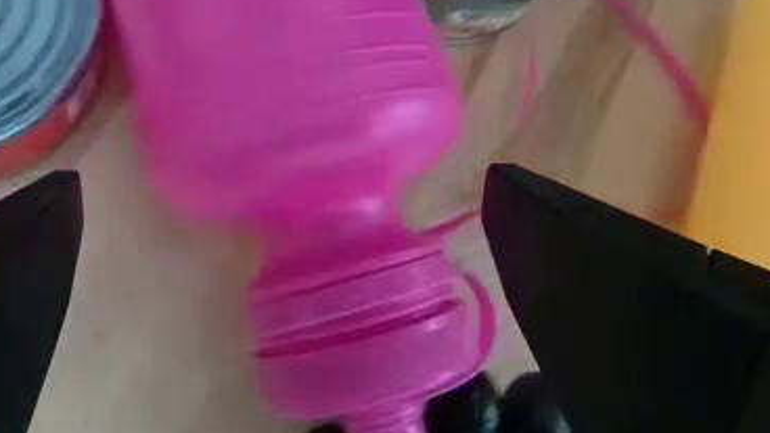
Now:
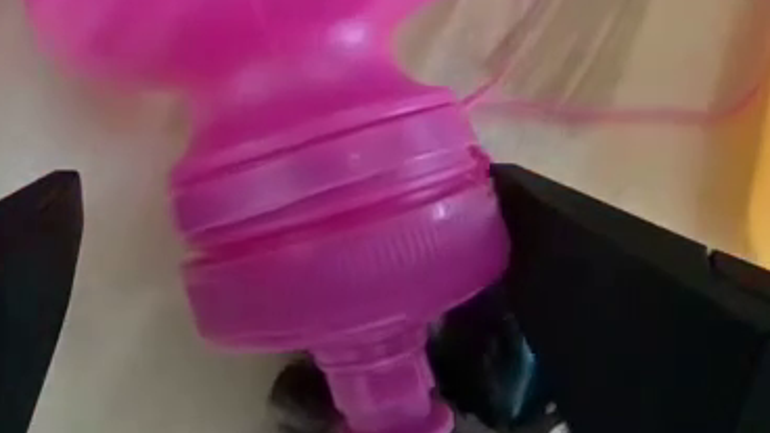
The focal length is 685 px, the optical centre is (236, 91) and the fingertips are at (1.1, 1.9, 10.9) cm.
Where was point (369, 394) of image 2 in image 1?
out of view
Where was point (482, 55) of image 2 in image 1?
[464, 188]
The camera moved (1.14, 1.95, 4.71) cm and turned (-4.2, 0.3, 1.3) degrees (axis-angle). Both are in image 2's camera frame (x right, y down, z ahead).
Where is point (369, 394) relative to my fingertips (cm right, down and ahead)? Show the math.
Same point in image 1: out of view, so can't triangulate
Estimated depth ≈ 9.5 cm
Right of the camera = (x - centre x) × depth / focal length = (369 - 236) × 9.5 / 685 = 1.8 cm
Down from the camera = (y - centre y) × depth / focal length = (394 - 91) × 9.5 / 685 = 4.2 cm
Offset = (right, down, depth) - fingertips = (1.8, 4.2, 9.5) - (1.1, 1.9, 10.9) = (0.7, 2.3, -1.4) cm
Would the fingertips close on that exact spot? maybe
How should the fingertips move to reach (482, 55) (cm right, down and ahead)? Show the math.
Same point in image 1: (464, 188)
Lens distortion: small
Corrected for the turn = (464, 188) rotated by (4.2, -0.3, -1.3) degrees = (460, 132)
Parallax in y = 132 - 55 = 77 px
Pixels from centre = 132 - 91 = 41 px
Depth = (focal length × move down - pixels from centre × move ahead) / parallax = (685 × 1.95 - 41 × 4.71) / 77 = (1335.75 - 193.11) / 77 = 1142.64 / 77 = 14.8 cm
Right of the camera = (x - centre x) × depth / focal length = (482 - 236) × 14.8 / 685 = 5.3 cm
Down from the camera = (y - centre y) × depth / focal length = (55 - 91) × 14.8 / 685 = -0.8 cm
Offset = (right, down, depth) - fingertips = (5.3, -0.8, 14.8) - (1.1, 1.9, 10.9) = (4.2, -2.7, 3.9) cm
Would the fingertips close on that exact spot? no
